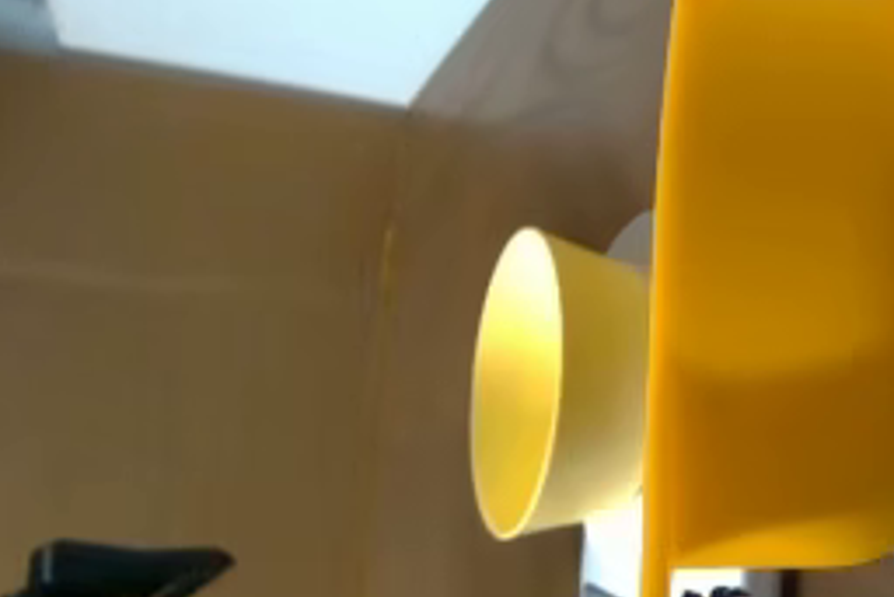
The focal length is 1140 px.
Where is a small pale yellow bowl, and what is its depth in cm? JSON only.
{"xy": [570, 462], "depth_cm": 39.1}
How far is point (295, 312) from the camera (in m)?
1.188
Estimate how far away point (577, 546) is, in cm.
58.7
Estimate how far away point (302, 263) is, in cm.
119.5
